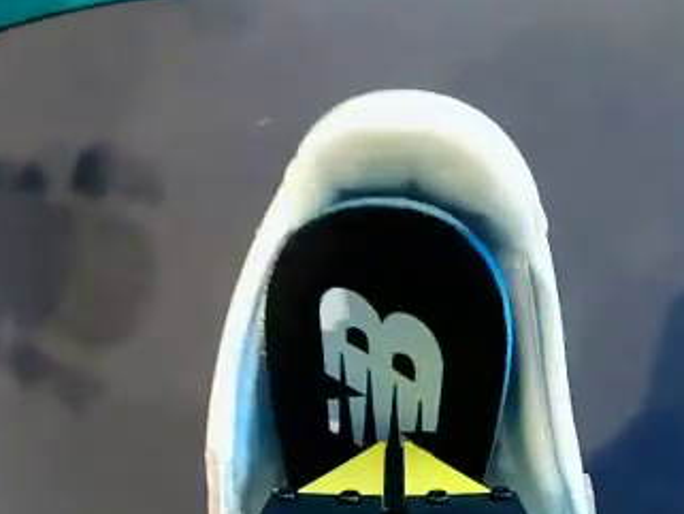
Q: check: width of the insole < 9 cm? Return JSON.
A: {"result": true}
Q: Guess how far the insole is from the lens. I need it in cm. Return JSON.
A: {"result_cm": 9.9}
